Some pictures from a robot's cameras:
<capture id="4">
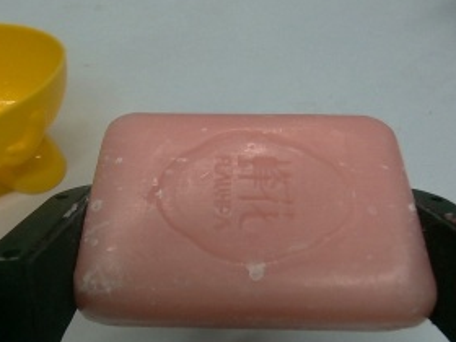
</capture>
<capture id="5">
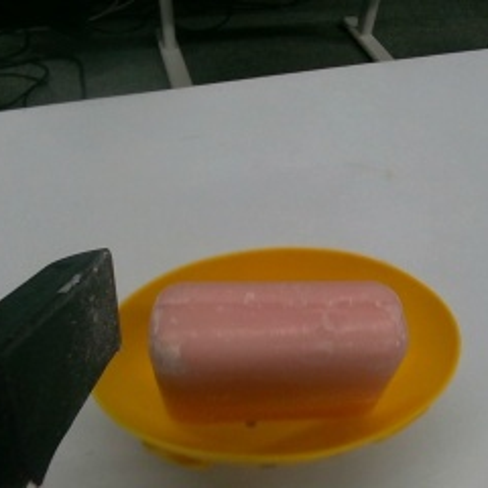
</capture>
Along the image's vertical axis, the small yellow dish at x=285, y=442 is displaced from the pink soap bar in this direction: down.
